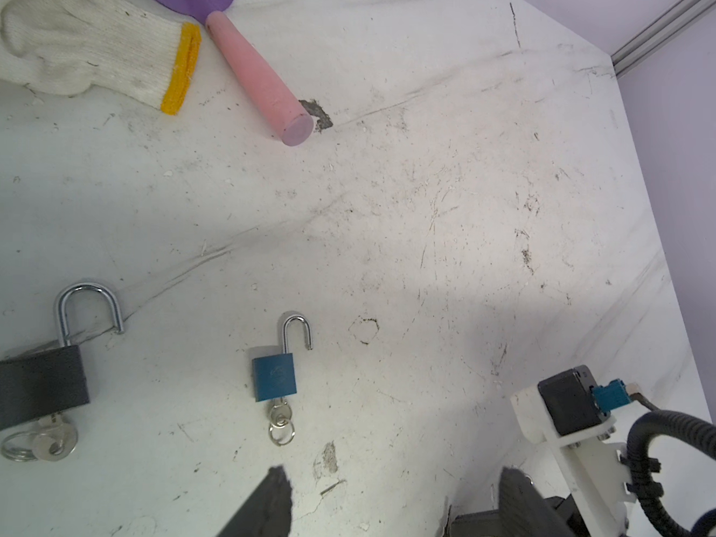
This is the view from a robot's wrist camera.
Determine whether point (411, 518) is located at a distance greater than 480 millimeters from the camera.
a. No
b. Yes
a
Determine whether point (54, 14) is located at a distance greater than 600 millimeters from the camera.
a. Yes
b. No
b
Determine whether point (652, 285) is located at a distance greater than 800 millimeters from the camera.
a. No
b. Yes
a
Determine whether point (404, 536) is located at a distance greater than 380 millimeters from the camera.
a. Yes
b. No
b
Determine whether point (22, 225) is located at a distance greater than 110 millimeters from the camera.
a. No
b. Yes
b
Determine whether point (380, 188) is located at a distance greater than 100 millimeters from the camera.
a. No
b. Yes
b
